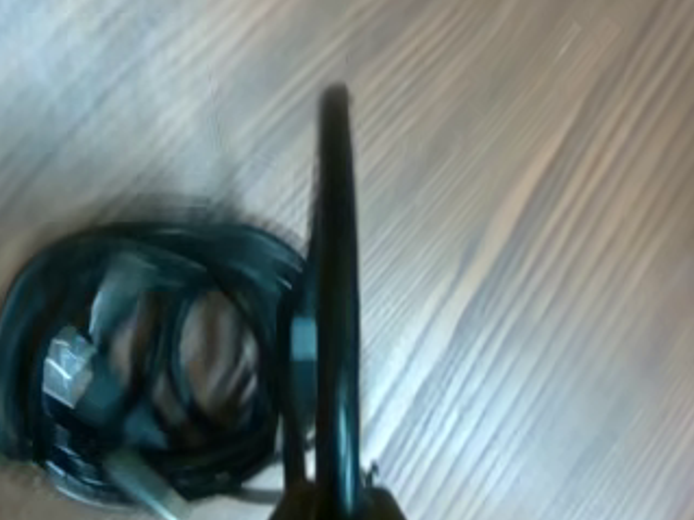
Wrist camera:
> How far off is pixel (x=133, y=277) from whoever took this picture?
23.0 centimetres
> Compared to pixel (x=312, y=503), how much farther from the lens is pixel (x=686, y=338)?
24.5 centimetres
> Pixel (x=66, y=42) is how far from the camera?
21.6 centimetres
> how far away is pixel (x=434, y=492) from the camera in this shot
28.6 centimetres
> What's the spatial distance between pixel (x=133, y=277) and pixel (x=686, y=338)?
25.0 centimetres
